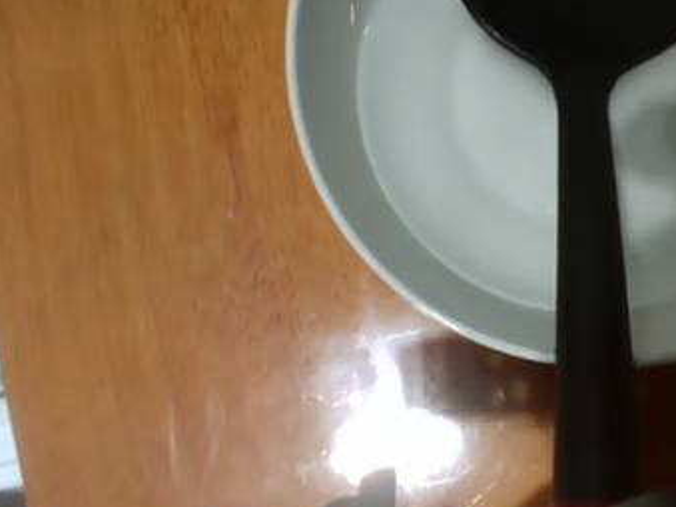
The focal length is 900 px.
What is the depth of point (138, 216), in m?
0.345
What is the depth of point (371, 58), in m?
0.308
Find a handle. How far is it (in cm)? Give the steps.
Pixel: (593, 476)
Edges: (558, 302), (628, 302)
Size in pixels = 628 - 558 = 70 px
True size ≈ 1.8 cm
Distance = focal length · true size / size in pixels = 900 · 1.8 / 70 = 23.1 cm
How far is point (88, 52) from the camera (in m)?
0.351
